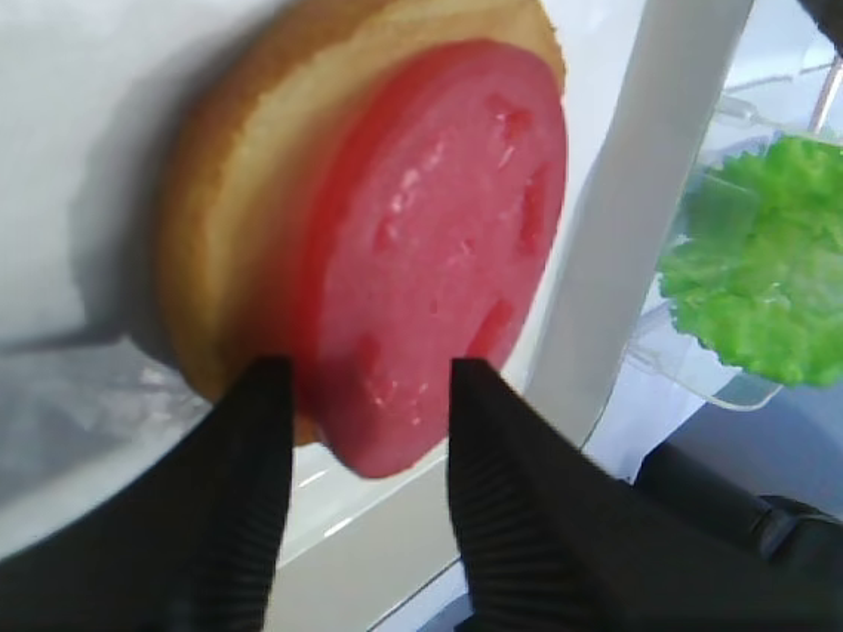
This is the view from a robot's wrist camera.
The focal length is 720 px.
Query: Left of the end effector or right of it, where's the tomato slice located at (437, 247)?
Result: right
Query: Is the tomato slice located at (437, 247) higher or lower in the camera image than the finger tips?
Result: higher
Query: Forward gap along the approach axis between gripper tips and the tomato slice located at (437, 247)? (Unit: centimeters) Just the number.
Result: 1.6
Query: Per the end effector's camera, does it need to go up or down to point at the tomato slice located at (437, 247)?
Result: up
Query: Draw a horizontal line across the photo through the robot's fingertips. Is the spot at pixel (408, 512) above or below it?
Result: below
